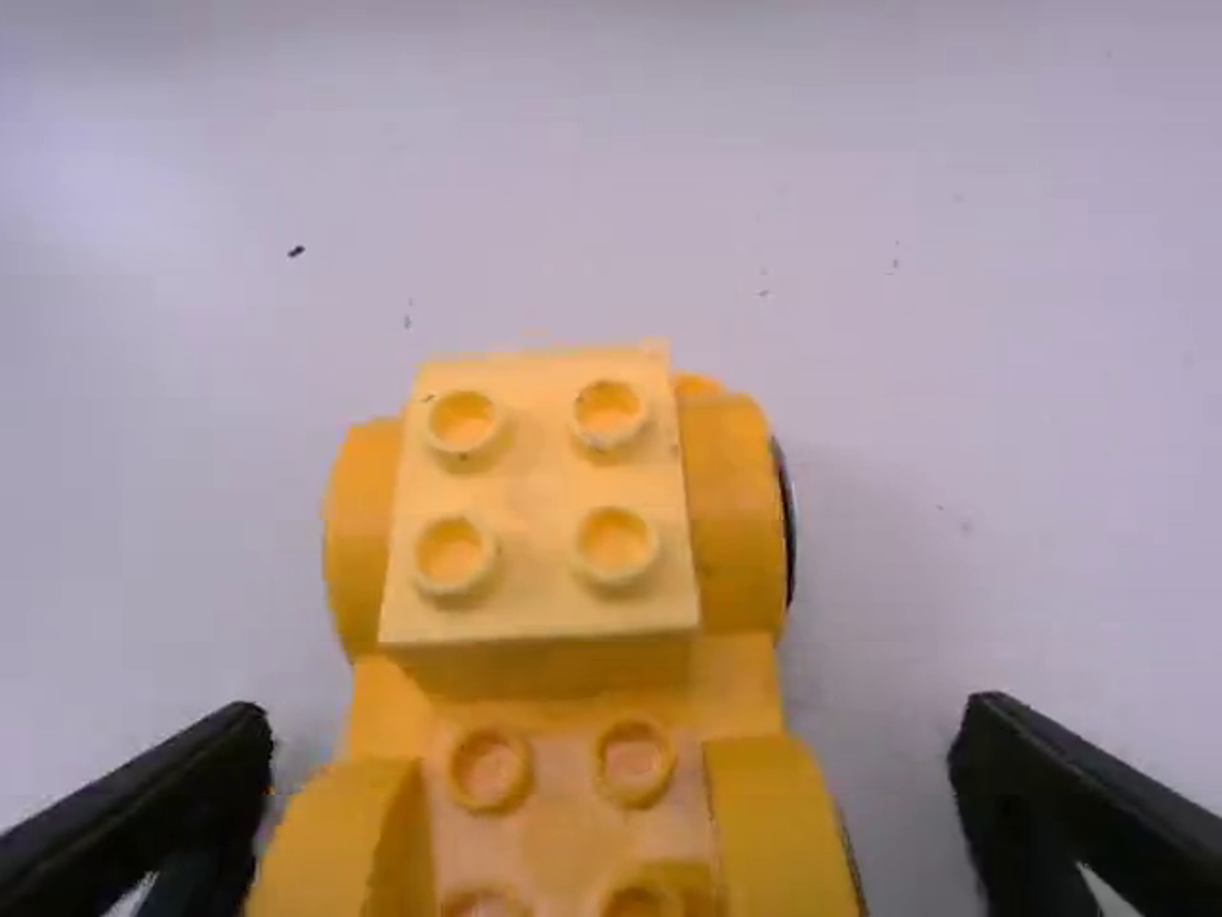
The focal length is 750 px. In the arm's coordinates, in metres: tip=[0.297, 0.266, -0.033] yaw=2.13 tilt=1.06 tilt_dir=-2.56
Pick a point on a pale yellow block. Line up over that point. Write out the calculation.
Pale yellow block: at (543, 499)
Spot straight below the gripper: (618, 742)
Offset right in the picture ≈ -0.007 m
Offset up in the picture ≈ 0.016 m
Picture right, in the arm's axes = (cos(yaw), sin(yaw)) = (cos(2.13), sin(2.13)) = (-0.531, 0.848)
Picture up, in the arm's axes = (-sin(yaw), cos(yaw)) = (-0.848, -0.531)
Move = offset right × picture right + offset up × picture up = -0.007 × (-0.531, 0.848) + 0.016 × (-0.848, -0.531) = (-0.010, -0.014) m
Goal = tip + move = (0.297, 0.266) + (-0.010, -0.014) = (0.287, 0.252) m
Distance to move = √((-0.010)² + (-0.014)²) = 0.017 m
Lined up already (within 0.02 m)? 0.017 < 0.02, so yes
